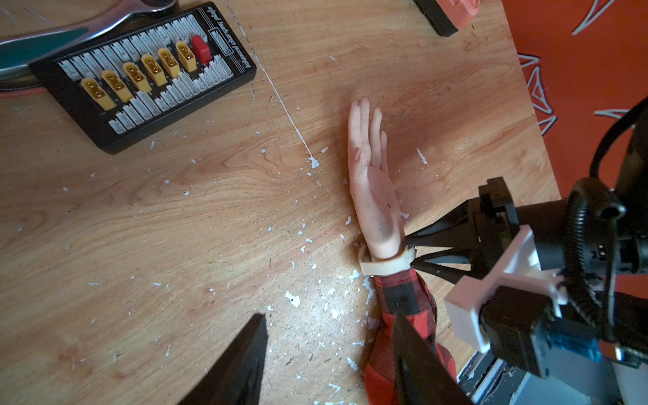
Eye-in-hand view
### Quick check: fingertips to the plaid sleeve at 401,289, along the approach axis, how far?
around 12.0 cm

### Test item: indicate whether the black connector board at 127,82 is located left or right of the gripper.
left

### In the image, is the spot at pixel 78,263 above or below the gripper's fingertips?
above

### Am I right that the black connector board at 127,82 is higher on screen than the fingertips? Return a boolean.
true

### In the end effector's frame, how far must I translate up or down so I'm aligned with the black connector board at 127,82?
up 8.2 cm

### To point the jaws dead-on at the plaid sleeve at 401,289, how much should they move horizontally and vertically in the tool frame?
right 8.2 cm; down 11.3 cm

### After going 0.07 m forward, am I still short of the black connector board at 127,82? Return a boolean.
true

